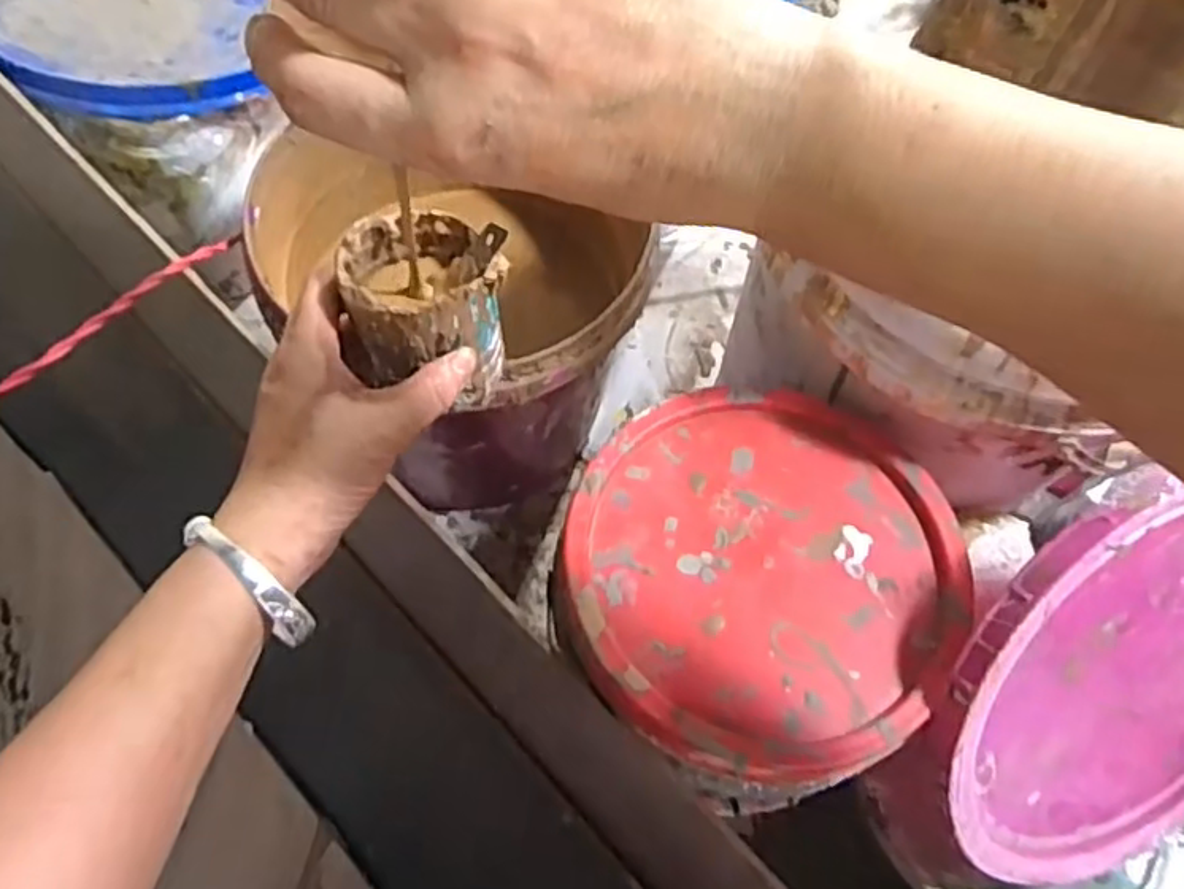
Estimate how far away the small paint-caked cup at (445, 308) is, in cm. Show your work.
Endpoints: (452, 215), (454, 411)
Actual size ≈ 8.7 cm
Size in the image = √((454 - 452)² + (411 - 215)²) = 196 px
Focal length ≈ 910 px
Depth = focal length · actual size / size in the image = 910 · 8.7 / 196 = 40.4 cm
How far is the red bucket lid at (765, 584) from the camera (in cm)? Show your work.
Endpoints: (557, 584), (971, 584)
Actual size ≈ 19.3 cm
Size in the image = 971 - 557 = 414 px
Depth = focal length · actual size / size in the image = 910 · 19.3 / 414 = 42.4 cm
